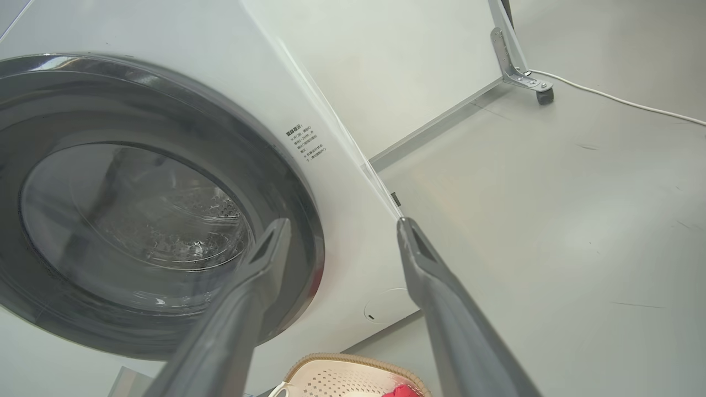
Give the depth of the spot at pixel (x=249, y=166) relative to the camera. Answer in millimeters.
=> It's roughly 327 mm from the lens.
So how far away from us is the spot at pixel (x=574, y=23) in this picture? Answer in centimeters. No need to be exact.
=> Somewhere near 105 cm.
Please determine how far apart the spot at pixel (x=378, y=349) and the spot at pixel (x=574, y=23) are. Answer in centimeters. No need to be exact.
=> I'd say 144 cm.
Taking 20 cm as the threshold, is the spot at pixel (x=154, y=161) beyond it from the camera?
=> Yes
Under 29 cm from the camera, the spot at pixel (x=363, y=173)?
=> No
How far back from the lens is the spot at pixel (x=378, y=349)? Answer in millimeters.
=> Maybe 600 mm.
